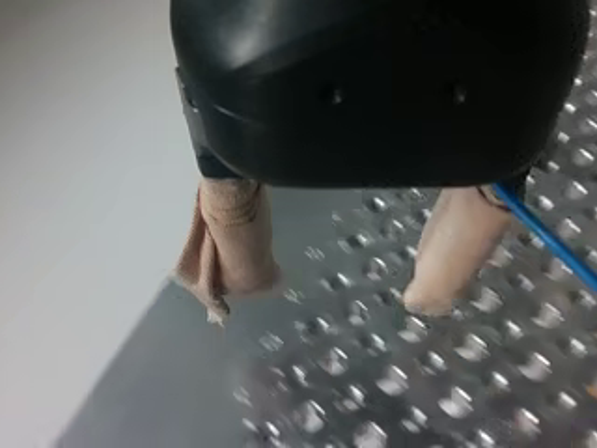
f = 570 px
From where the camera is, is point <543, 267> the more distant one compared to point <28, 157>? no
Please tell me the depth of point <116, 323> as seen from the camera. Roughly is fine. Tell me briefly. The z-distance from the camera to point <116, 323> is 208 millimeters.
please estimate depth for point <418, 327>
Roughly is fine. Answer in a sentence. The distance between the camera and point <418, 327> comes out to 192 millimeters.
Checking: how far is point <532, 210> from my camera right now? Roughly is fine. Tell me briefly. Point <532, 210> lies at roughly 217 millimeters from the camera.
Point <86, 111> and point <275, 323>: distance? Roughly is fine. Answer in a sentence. Measured point to point, point <86, 111> and point <275, 323> are 164 millimeters apart.
